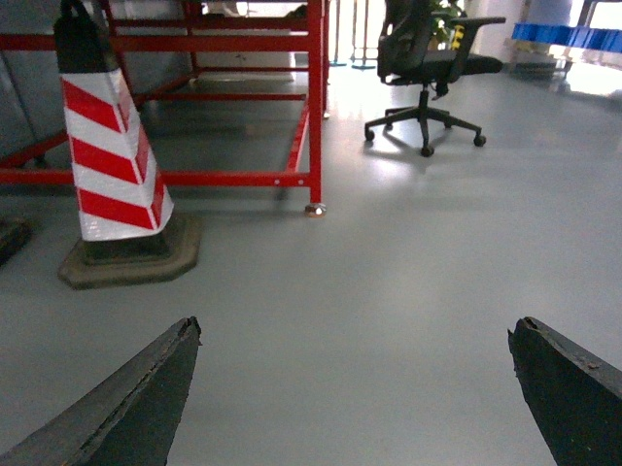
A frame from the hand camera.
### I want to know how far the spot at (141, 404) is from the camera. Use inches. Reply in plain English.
Roughly 2.9 inches from the viewpoint.

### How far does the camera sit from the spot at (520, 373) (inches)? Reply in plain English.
Somewhere near 3.8 inches.

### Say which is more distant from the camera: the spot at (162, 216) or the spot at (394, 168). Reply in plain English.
I'd go with the spot at (394, 168).

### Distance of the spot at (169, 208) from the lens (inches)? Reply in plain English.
The spot at (169, 208) sits about 46.2 inches away.

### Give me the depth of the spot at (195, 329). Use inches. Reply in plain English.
Estimated at 4.4 inches.

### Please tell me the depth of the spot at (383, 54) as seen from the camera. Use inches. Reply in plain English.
The spot at (383, 54) sits about 75.8 inches away.

